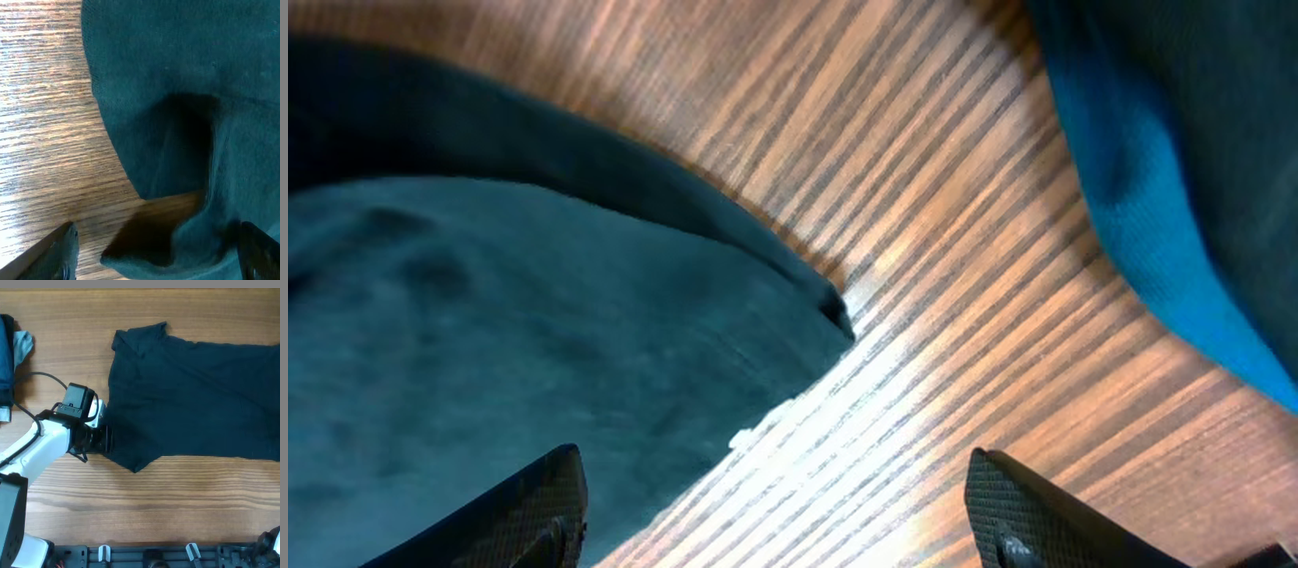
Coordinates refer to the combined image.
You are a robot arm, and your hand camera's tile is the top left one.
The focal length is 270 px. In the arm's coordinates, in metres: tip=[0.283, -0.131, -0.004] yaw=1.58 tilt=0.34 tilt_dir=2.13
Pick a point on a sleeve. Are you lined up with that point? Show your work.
Sleeve: pixel (180, 242)
Where the gripper would land: (149, 218)
Offset right in the picture ≈ 0.013 m
Offset up in the picture ≈ -0.012 m
Picture right, in the arm's axes = (cos(yaw), sin(yaw)) = (cos(1.58), sin(1.58)) = (-0.009, 1.000)
Picture up, in the arm's axes = (-sin(yaw), cos(yaw)) = (-1.000, -0.009)
Move = offset right × picture right + offset up × picture up = 0.013 × (-0.009, 1.000) + (-0.012) × (-1.000, -0.009) = (0.012, 0.013) m
Goal = tip + move = (0.283, -0.131) + (0.012, 0.013) = (0.295, -0.118) m
Length of the move = √(0.012² + 0.013²) = 0.018 m
Lined up (within 0.02 m)? 0.018 < 0.02, so yes
